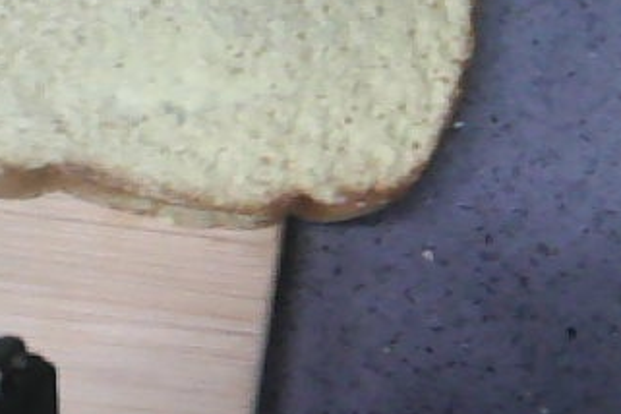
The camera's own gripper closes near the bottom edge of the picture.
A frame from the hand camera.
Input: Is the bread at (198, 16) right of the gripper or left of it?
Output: Left.
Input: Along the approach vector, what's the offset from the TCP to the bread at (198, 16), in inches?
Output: 5.7 in.
